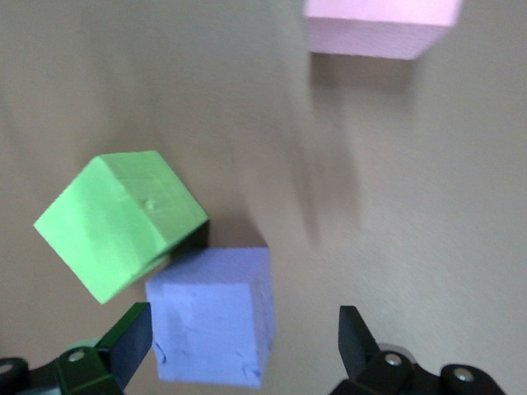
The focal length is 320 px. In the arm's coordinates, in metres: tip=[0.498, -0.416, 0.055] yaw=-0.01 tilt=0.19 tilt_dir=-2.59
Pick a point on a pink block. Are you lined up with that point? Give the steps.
Pink block: pixel (394, 29)
Spot straight below the gripper: (246, 321)
Offset right in the image ≈ 0.067 m
Offset up in the image ≈ 0.139 m
Image right, in the arm's axes = (cos(yaw), sin(yaw)) = (cos(-0.01), sin(-0.01)) = (1.000, -0.010)
Image up, in the arm's axes = (-sin(yaw), cos(yaw)) = (0.010, 1.000)
Move = offset right × image right + offset up × image up = 0.067 × (1.000, -0.010) + 0.139 × (0.010, 1.000) = (0.068, 0.138) m
Target = tip + move = (0.498, -0.416) + (0.068, 0.138) = (0.566, -0.278) m
Distance to move = √(0.068² + 0.138²) = 0.154 m
Lined up (within 0.02 m)? 0.154 ≥ 0.02, so no
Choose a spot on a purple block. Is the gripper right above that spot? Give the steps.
Purple block: pixel (211, 299)
Spot straight below the gripper: (246, 321)
Offset right in the image ≈ -0.019 m
Offset up in the image ≈ 0.011 m
Image right, in the arm's axes = (cos(yaw), sin(yaw)) = (cos(-0.01), sin(-0.01)) = (1.000, -0.010)
Image up, in the arm's axes = (-sin(yaw), cos(yaw)) = (0.010, 1.000)
Move = offset right × image right + offset up × image up = -0.019 × (1.000, -0.010) + 0.011 × (0.010, 1.000) = (-0.019, 0.011) m
Target = tip + move = (0.498, -0.416) + (-0.019, 0.011) = (0.479, -0.405) m
Distance to move = √((-0.019)² + 0.011²) = 0.022 m
Lined up (within 0.02 m)? 0.022 ≥ 0.02, so no
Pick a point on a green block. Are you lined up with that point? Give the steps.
Green block: pixel (127, 210)
Spot straight below the gripper: (246, 321)
Offset right in the image ≈ -0.062 m
Offset up in the image ≈ 0.057 m
Image right, in the arm's axes = (cos(yaw), sin(yaw)) = (cos(-0.01), sin(-0.01)) = (1.000, -0.010)
Image up, in the arm's axes = (-sin(yaw), cos(yaw)) = (0.010, 1.000)
Move = offset right × image right + offset up × image up = -0.062 × (1.000, -0.010) + 0.057 × (0.010, 1.000) = (-0.061, 0.058) m
Target = tip + move = (0.498, -0.416) + (-0.061, 0.058) = (0.437, -0.358) m
Distance to move = √((-0.061)² + 0.058²) = 0.084 m
Lined up (within 0.02 m)? 0.084 ≥ 0.02, so no
